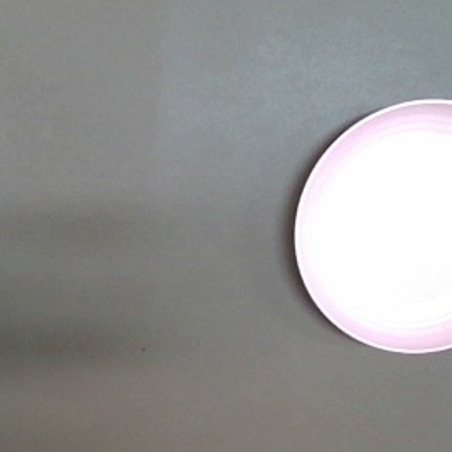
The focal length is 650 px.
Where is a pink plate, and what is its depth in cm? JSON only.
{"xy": [424, 210], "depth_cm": 51.2}
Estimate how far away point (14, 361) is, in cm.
57.7
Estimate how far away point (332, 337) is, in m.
0.550
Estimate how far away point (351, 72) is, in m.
0.502
